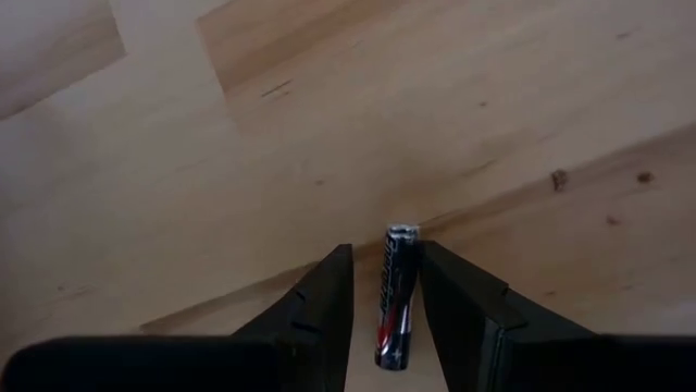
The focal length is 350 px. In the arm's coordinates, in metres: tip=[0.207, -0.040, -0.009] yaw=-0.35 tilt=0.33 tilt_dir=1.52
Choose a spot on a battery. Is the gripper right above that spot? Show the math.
Battery: at (402, 254)
Going straight down, the gripper lands at: (382, 260)
Error right in the picture: about 0.007 m
Error up in the picture: about 0.002 m
Picture right, in the arm's axes = (cos(yaw), sin(yaw)) = (cos(-0.35), sin(-0.35)) = (0.939, -0.343)
Picture up, in the arm's axes = (-sin(yaw), cos(yaw)) = (0.343, 0.939)
Move = error right * picture right + error up * picture up = 0.007 * (0.939, -0.343) + 0.002 * (0.343, 0.939) = (0.007, -0.001) m
Goal = tip + move = (0.207, -0.040) + (0.007, -0.001) = (0.214, -0.041) m
Distance to move = sqrt(0.007^2 + (-0.001)^2) = 0.007 m
Lined up (within 0.02 m)? 0.007 < 0.02, so yes
